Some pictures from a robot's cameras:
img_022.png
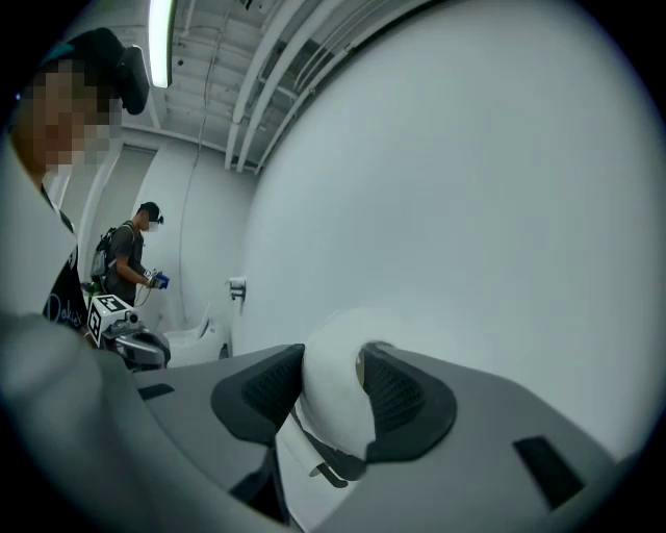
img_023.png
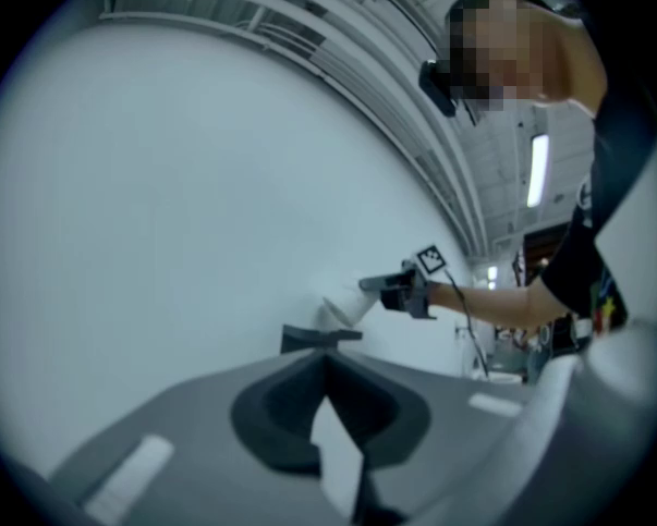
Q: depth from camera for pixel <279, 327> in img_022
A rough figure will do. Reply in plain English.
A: I'd estimate 0.5 m.
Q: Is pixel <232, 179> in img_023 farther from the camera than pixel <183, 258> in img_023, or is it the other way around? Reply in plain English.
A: Pixel <232, 179> in img_023 is further.
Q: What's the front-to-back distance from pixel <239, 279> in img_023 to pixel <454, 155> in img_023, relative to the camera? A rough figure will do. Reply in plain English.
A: Pixel <454, 155> in img_023 is 1.1 m farther back.
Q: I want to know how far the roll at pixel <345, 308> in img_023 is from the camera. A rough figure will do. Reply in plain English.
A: The camera is 0.3 m from the roll at pixel <345, 308> in img_023.
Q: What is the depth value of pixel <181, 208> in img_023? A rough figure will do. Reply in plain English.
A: Its depth is about 0.3 m.
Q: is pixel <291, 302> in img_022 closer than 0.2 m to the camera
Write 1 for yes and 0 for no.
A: 0
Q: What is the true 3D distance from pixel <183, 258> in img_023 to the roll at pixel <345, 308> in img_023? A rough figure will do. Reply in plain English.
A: About 0.3 m, straight-line.
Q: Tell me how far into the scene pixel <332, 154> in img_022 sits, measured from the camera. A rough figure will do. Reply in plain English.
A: Close to 0.4 m.
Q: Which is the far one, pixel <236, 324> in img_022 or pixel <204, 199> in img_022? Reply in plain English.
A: Pixel <204, 199> in img_022 is more distant.
